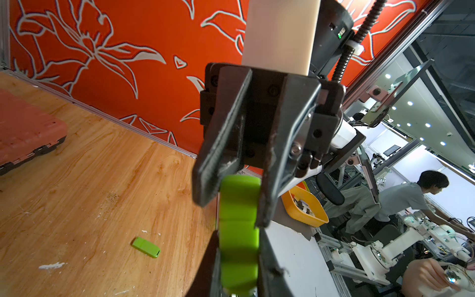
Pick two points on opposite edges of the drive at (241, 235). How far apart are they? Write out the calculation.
True span ≈ 1.9 cm
Opposite edges: (218, 235), (259, 236)
Apparent span = √((259 − 218)² + (236 − 235)²) = 41 px
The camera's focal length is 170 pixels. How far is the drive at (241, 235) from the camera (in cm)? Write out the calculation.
Distance = focal length × true span / apparent span = 170 × 1.9 / 41 = 7.9 cm
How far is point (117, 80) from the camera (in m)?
0.557
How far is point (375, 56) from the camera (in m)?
0.588
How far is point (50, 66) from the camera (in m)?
0.518
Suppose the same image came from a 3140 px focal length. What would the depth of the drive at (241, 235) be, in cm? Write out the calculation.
Distance = focal length × true span / apparent span = 3140 × 1.9 / 41 = 145.5 cm
